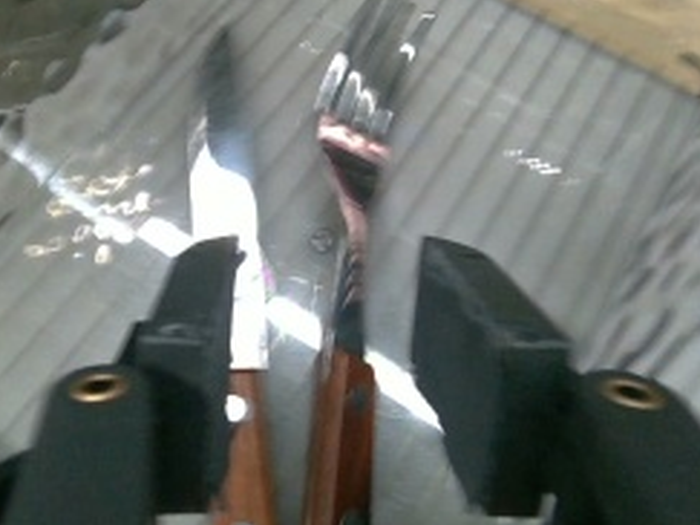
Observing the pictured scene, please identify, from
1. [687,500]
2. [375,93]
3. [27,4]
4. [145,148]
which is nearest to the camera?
[687,500]

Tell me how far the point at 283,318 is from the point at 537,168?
8.9 centimetres

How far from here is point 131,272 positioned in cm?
16.2

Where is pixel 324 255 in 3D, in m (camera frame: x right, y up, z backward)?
(-0.008, 0.002, -0.173)

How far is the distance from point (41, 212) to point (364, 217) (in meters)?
0.090

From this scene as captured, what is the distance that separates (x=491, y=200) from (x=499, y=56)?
5.4 centimetres

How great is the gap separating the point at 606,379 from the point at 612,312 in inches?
4.40

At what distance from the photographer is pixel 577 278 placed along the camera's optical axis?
0.183 m

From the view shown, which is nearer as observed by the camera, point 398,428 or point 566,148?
point 398,428

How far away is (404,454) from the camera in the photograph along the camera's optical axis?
15.6 centimetres

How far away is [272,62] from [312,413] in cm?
10.9

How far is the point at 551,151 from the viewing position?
0.649ft

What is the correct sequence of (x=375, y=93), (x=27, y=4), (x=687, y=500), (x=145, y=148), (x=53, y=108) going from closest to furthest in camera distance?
(x=687, y=500)
(x=27, y=4)
(x=53, y=108)
(x=145, y=148)
(x=375, y=93)

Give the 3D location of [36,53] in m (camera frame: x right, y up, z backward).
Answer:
(-0.072, 0.048, -0.134)

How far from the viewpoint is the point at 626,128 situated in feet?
0.671

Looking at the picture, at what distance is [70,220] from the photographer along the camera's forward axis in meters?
0.164

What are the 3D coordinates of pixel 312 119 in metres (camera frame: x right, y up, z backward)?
(-0.012, 0.043, -0.189)

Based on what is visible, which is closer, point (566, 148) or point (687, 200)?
point (687, 200)

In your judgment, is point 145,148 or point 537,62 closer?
point 145,148

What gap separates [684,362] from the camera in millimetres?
128

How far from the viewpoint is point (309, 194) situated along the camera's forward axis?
0.588 ft

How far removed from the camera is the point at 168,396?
0.225ft
